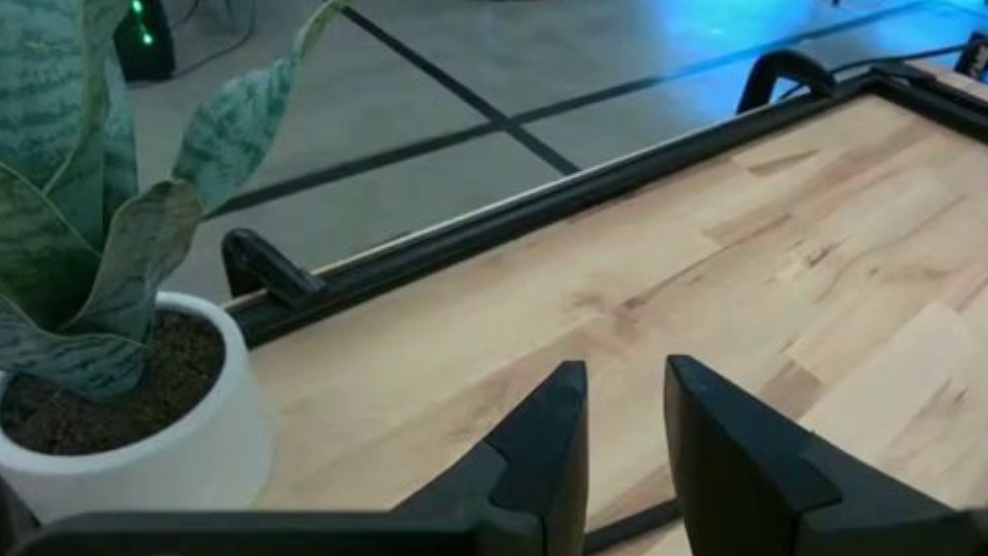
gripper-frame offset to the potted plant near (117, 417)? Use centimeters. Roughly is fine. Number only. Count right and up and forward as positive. -18, -8, 12
